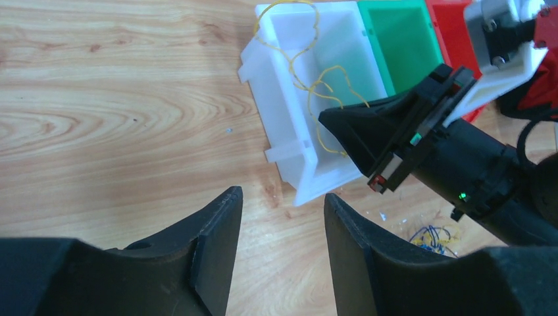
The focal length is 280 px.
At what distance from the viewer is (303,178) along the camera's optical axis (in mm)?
256

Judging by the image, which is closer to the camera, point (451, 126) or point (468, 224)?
point (451, 126)

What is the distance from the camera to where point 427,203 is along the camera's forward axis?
42.5cm

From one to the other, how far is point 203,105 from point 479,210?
25.1cm

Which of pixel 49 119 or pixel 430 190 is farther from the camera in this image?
pixel 430 190

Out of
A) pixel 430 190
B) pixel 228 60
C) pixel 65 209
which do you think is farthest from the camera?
pixel 430 190

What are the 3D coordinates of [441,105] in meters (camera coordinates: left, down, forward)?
(-0.105, -0.037, 0.189)

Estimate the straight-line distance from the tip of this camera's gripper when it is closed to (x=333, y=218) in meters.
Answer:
0.037

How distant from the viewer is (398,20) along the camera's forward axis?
0.383 m

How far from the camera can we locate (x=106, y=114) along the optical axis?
0.243 meters

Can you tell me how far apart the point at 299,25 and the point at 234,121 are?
114 millimetres

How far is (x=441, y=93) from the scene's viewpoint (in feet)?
0.610

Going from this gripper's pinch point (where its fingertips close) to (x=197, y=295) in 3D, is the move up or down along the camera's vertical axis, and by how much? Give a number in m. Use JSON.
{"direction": "down", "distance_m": 0.017}

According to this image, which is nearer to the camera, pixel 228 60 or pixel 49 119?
pixel 49 119

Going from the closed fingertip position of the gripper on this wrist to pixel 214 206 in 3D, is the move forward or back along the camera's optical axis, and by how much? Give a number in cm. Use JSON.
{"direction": "back", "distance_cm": 3.4}

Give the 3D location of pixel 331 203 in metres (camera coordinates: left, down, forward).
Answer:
(-0.021, 0.018, 0.125)

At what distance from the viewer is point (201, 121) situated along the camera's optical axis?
0.281 meters

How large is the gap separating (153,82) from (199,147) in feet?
0.238

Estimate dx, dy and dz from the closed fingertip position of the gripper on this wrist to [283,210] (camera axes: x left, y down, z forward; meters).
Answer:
(0.000, 0.036, 0.161)

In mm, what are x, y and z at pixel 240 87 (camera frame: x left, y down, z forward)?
(47, -79, 305)

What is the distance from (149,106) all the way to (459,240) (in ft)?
1.578

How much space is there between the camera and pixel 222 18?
305 mm

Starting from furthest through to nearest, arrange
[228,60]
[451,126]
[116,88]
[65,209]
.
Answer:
[228,60], [116,88], [65,209], [451,126]

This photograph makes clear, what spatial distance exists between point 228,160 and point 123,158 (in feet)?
0.309

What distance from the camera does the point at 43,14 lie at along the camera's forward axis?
23.1 cm

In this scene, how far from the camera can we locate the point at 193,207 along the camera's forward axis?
0.267 meters

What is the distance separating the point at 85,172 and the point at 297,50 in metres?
0.256
